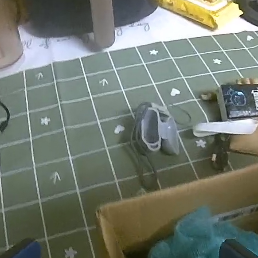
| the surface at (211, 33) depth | 0.59 meters |
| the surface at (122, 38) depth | 0.58 meters |
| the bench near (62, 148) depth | 0.43 meters |
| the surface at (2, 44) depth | 0.49 meters |
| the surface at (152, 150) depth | 0.39 meters |
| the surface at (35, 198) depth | 0.39 meters |
